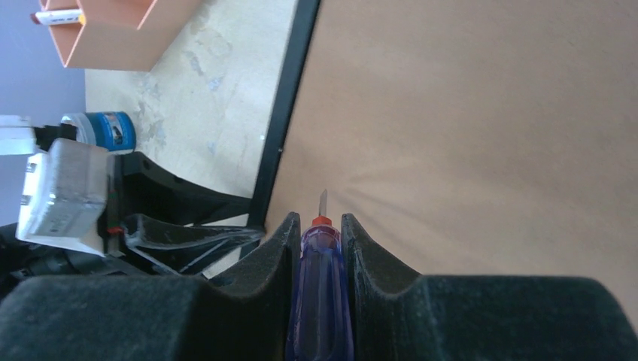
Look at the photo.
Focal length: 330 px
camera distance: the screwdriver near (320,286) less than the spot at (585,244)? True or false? true
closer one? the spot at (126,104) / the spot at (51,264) the spot at (51,264)
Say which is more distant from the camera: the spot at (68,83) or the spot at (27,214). the spot at (68,83)
